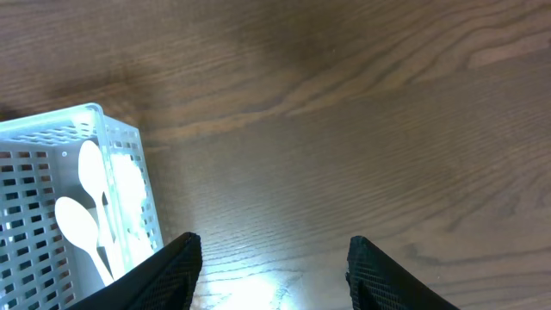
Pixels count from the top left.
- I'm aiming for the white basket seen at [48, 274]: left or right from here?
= left
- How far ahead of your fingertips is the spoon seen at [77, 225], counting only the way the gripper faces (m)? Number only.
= 0.169
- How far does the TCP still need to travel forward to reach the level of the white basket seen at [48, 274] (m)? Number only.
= 0.134
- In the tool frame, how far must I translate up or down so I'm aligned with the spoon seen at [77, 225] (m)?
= 0.125 down
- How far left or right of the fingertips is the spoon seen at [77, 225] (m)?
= 0.214 to the left
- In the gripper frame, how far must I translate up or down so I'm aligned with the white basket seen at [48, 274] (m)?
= 0.160 down
